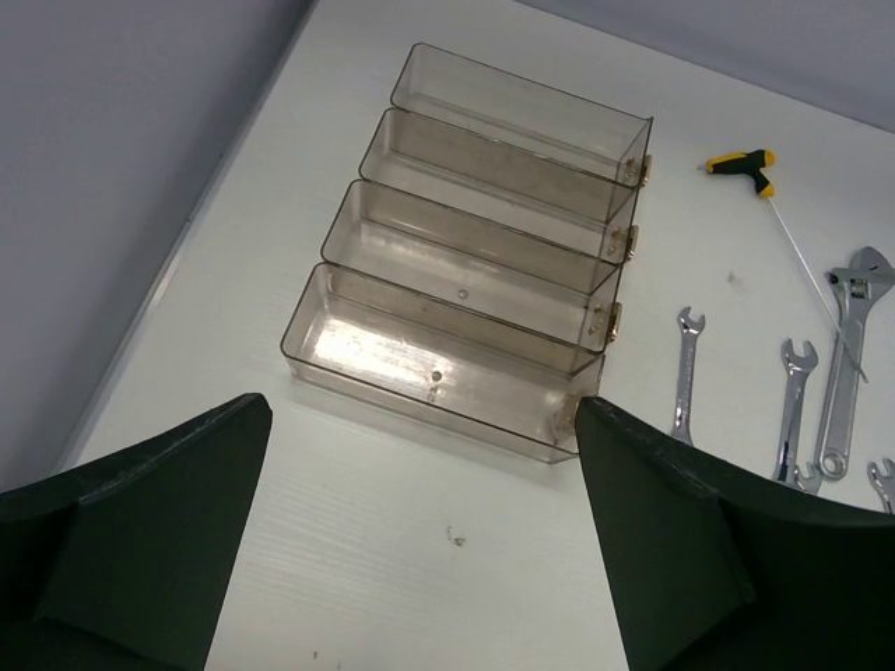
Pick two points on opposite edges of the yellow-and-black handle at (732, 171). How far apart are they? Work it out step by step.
Real span ≈ 5.8 cm
Opposite edges: (706, 171), (762, 173)
Span in the image = √((762 − 706)² + (173 − 171)²) = 56 px
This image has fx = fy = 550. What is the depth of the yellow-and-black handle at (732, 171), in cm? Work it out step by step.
Distance from the camera = focal length × real span / span in the image = 550 × 5.8 / 56 = 57.0 cm
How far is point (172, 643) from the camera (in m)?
0.099
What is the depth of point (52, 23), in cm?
31.2
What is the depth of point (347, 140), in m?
0.508
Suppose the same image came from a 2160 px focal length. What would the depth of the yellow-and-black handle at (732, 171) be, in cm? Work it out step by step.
Distance from the camera = focal length × real span / span in the image = 2160 × 5.8 / 56 = 223.7 cm
